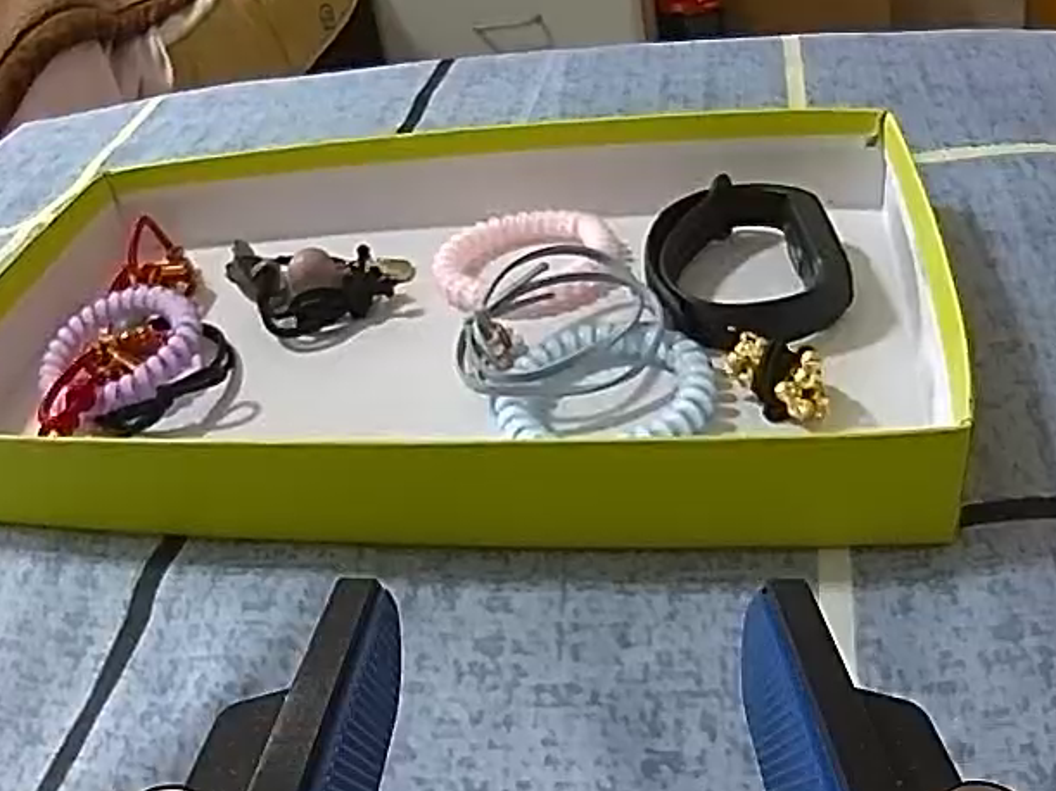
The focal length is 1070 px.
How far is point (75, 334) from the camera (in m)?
0.303
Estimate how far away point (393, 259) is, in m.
0.337
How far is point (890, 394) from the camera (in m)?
0.249
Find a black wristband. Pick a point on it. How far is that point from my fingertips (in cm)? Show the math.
Where the fingertips would meet: at (571, 638), depth ≈ 12.9 cm
Black wristband: at (719, 209), depth ≈ 30.7 cm
Ahead = object depth − fingertip depth = 30.7 − 12.9 = 17.8 cm
Right of the fingertips ≈ 4.5 cm
Down from the fingertips ≈ -7.6 cm
Straight-line distance = √(ahead² + right² + down²) = √(17.8² + 4.5² + (-7.6)²) = 19.9 cm
